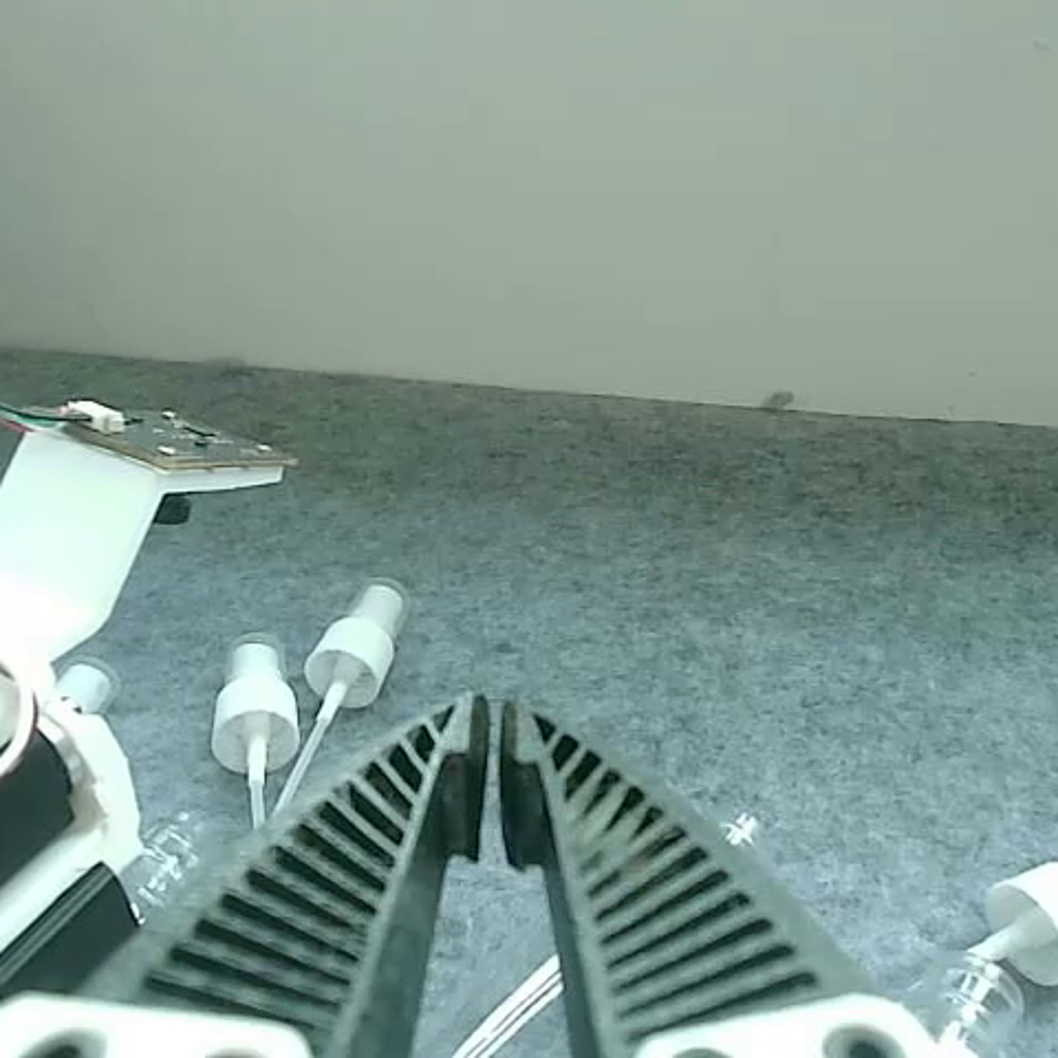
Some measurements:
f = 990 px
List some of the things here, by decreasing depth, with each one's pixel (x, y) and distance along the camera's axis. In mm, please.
1. white spray bottle cap: [355, 651]; 291 mm
2. white spray bottle cap: [89, 684]; 287 mm
3. white spray bottle cap: [254, 702]; 270 mm
4. thin white tube: [256, 748]; 267 mm
5. clear plastic bottle: [173, 847]; 257 mm
6. clear plastic bottle: [973, 1006]; 216 mm

